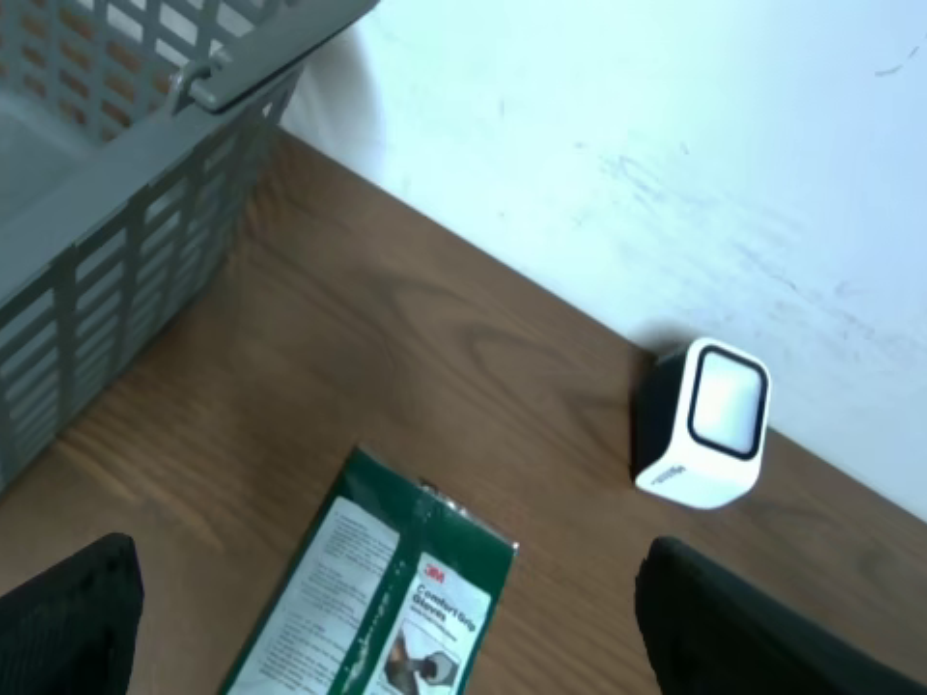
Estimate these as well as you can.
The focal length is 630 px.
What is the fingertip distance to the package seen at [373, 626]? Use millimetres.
332 millimeters.
